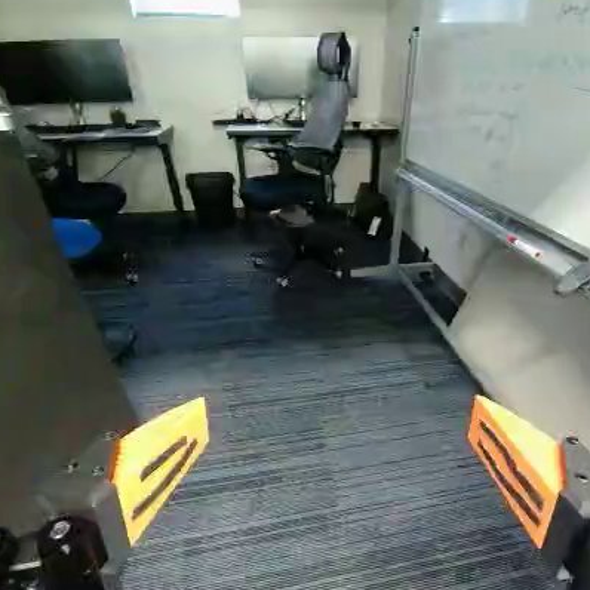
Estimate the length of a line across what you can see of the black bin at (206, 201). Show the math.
Real size ~ 30.9 cm
Endpoints: (192, 202), (231, 200)
Apparent size = sqrt((231 - 192)**2 + (202 - 200)**2) = 39 px
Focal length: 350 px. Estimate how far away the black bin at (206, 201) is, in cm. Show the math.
Distance from the camera = focal length * real size / apparent size = 350 * 30.9 / 39 = 277.3 cm
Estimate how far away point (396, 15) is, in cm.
247.7
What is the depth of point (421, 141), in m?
1.62
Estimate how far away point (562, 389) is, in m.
1.12
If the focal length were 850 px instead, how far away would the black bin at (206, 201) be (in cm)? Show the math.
Distance from the camera = focal length * real size / apparent size = 850 * 30.9 / 39 = 673.5 cm
